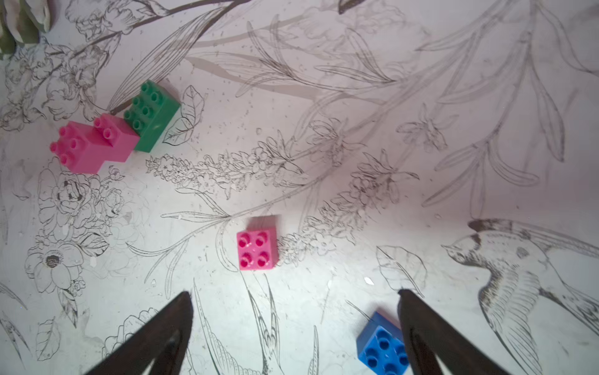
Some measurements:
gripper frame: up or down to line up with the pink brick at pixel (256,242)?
Down
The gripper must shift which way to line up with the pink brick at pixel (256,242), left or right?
Left
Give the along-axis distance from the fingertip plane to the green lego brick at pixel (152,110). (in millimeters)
160 mm
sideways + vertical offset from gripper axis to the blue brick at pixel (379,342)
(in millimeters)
64 mm to the right / 86 mm down
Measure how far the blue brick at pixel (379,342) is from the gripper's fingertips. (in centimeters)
11.2 cm
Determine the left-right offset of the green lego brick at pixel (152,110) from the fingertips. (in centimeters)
14.7 cm to the left
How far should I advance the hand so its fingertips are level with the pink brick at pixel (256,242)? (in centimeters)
8.1 cm
